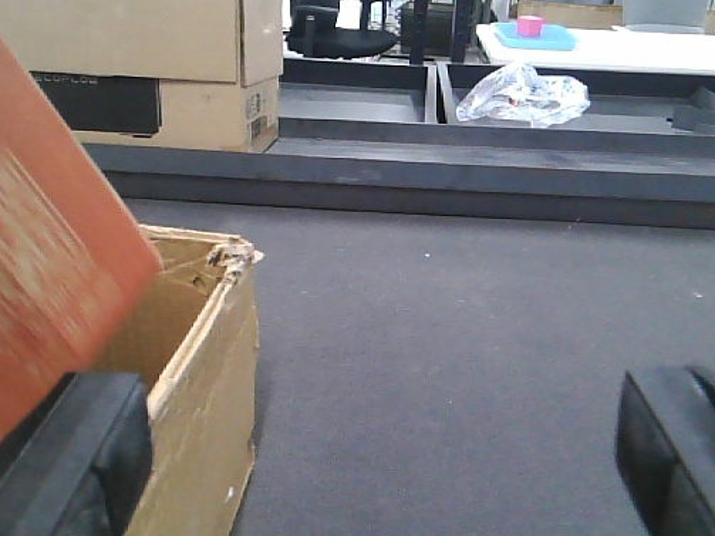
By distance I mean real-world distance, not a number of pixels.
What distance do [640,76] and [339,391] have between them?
156.8cm

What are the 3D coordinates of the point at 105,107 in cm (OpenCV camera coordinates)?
(-32.9, -21.1, 92.4)

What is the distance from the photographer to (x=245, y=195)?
0.951 m

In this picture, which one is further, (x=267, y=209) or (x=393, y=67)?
(x=393, y=67)

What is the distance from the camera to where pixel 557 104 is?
157.5 centimetres

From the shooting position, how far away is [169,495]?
0.348m

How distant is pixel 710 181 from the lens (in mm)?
888

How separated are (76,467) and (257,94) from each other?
0.939 meters

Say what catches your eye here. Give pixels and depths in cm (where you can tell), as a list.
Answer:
- crumpled clear bag [525,94]
- low dark platform [491,172]: 90.3 cm

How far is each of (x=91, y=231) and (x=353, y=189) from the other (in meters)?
0.612

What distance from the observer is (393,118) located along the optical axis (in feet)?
5.102

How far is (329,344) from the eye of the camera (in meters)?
0.685

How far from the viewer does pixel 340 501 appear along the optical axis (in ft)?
1.710

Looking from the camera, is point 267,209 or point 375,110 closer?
point 267,209

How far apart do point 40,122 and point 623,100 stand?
1743 mm

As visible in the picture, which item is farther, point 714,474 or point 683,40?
point 683,40

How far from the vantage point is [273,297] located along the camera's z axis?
75.8 centimetres

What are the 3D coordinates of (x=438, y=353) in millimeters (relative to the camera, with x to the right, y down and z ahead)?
(77, 82, 677)
